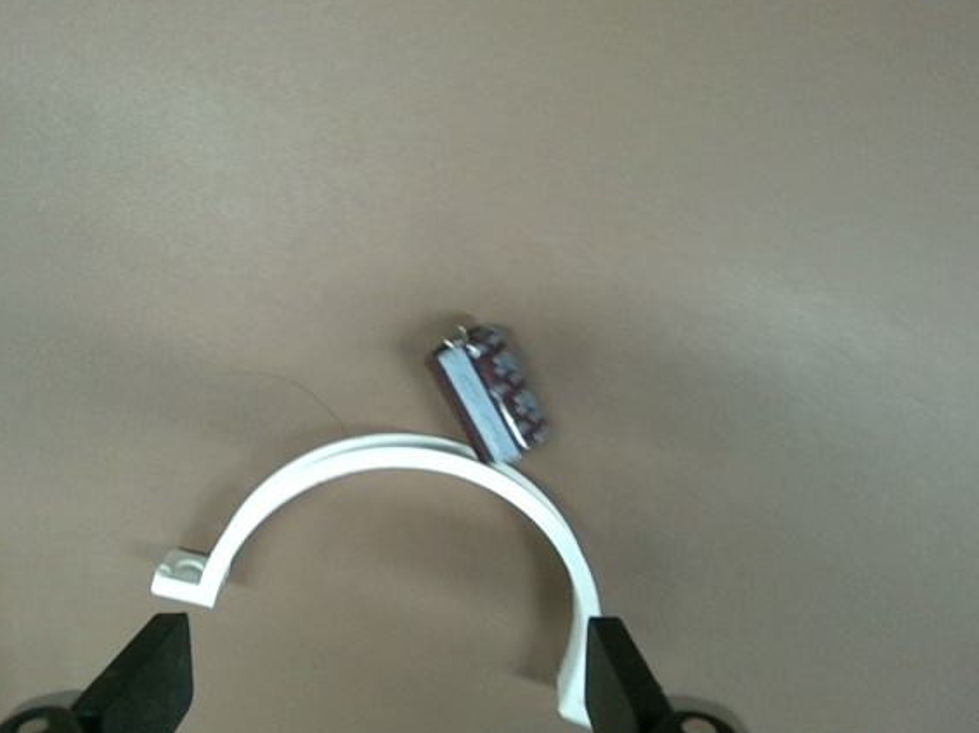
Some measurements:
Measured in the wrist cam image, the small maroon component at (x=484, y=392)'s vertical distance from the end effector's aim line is two inches up.
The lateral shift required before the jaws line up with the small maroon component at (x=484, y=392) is one inch right.
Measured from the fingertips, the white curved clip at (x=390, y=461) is four inches away.
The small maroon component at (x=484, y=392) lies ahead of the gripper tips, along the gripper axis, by three inches.
